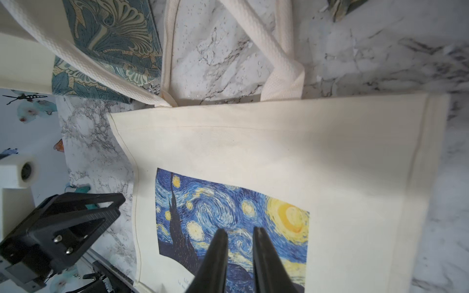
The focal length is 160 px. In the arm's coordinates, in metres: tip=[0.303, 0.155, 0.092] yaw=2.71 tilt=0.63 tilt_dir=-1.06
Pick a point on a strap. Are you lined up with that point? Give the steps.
Strap: pixel (284, 83)
Where the gripper would land if lowered straight down: (278, 191)
Offset right in the picture: about 0.004 m
Offset up in the picture: about 0.097 m
Picture right, in the arm's axes = (cos(yaw), sin(yaw)) = (cos(2.71), sin(2.71)) = (-0.908, 0.418)
Picture up, in the arm's axes = (-sin(yaw), cos(yaw)) = (-0.418, -0.908)
Move = offset right * picture right + offset up * picture up = 0.004 * (-0.908, 0.418) + 0.097 * (-0.418, -0.908) = (-0.044, -0.086) m
Target = tip + move = (0.303, 0.155) + (-0.044, -0.086) = (0.259, 0.069) m
Distance to move = sqrt((-0.044)^2 + (-0.086)^2) = 0.097 m
Lined up (within 0.02 m)? 0.097 >= 0.02, so no
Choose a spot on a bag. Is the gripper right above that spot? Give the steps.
Bag: pixel (321, 171)
Where the gripper would land if lowered straight down: (278, 191)
Offset right in the picture: about 0.037 m
Offset up in the picture: about 0.025 m
Picture right, in the arm's axes = (cos(yaw), sin(yaw)) = (cos(2.71), sin(2.71)) = (-0.908, 0.418)
Picture up, in the arm's axes = (-sin(yaw), cos(yaw)) = (-0.418, -0.908)
Move = offset right * picture right + offset up * picture up = 0.037 * (-0.908, 0.418) + 0.025 * (-0.418, -0.908) = (-0.044, -0.007) m
Target = tip + move = (0.303, 0.155) + (-0.044, -0.007) = (0.259, 0.148) m
Distance to move = sqrt((-0.044)^2 + (-0.007)^2) = 0.045 m
Lined up (within 0.02 m)? 0.045 >= 0.02, so no
